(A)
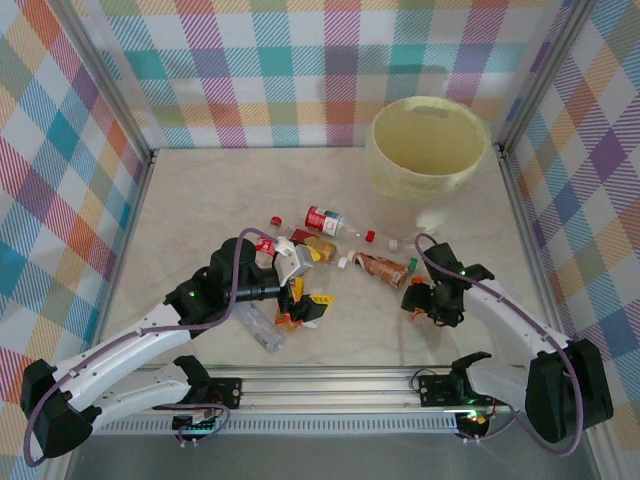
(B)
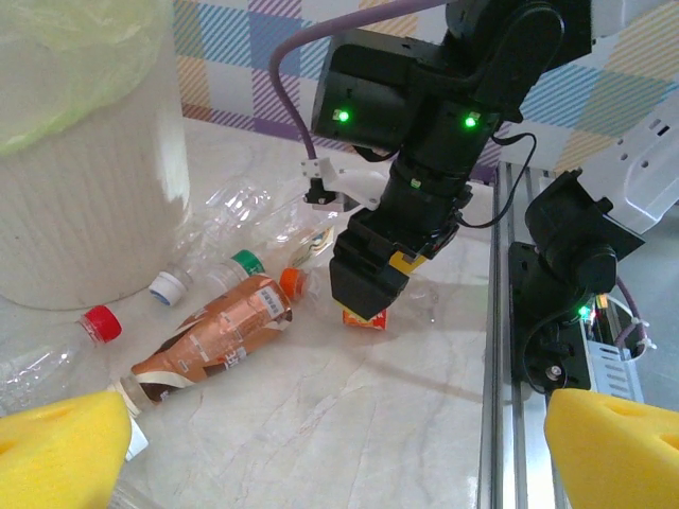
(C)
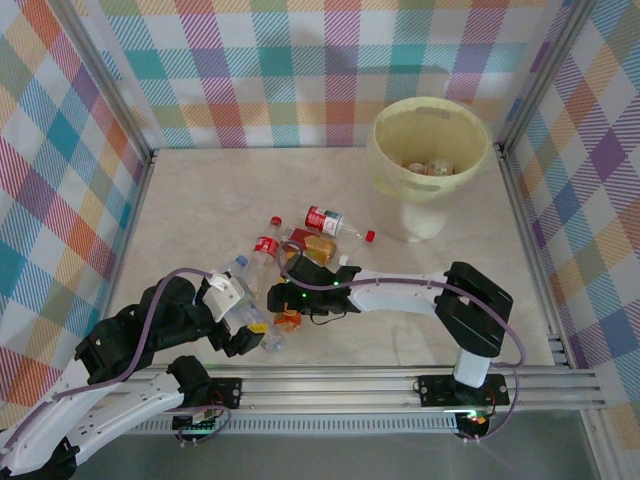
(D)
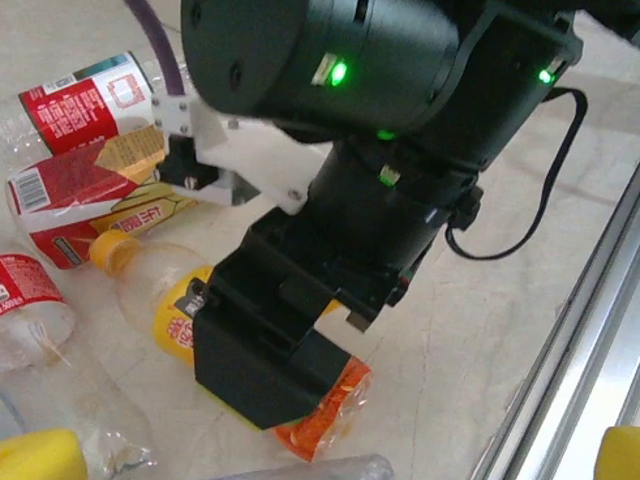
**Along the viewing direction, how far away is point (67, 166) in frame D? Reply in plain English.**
Close to 13.9 inches.

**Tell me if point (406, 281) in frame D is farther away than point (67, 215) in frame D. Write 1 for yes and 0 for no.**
0

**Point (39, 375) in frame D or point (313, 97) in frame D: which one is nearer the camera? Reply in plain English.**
point (313, 97) in frame D

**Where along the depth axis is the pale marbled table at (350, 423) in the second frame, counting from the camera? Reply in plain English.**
The camera is 13.7 inches from the pale marbled table at (350, 423) in the second frame.

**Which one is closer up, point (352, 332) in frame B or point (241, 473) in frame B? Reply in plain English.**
It's point (241, 473) in frame B.

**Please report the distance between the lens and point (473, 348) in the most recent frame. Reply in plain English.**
13.5 inches or so.

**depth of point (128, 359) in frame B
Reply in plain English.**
Point (128, 359) in frame B sits about 14.8 inches away.

